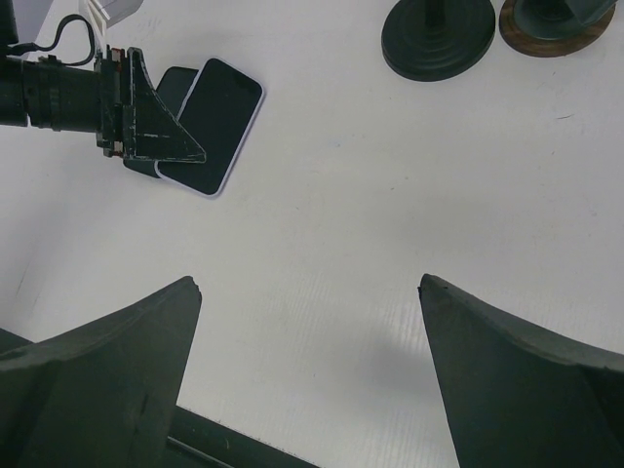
Could you estimate how far the phone at (221, 102) is from the fingertips of the gripper (metres)?
0.377
How far would my fingertips travel in a straight line to get to the brown disc (metres)?
0.353
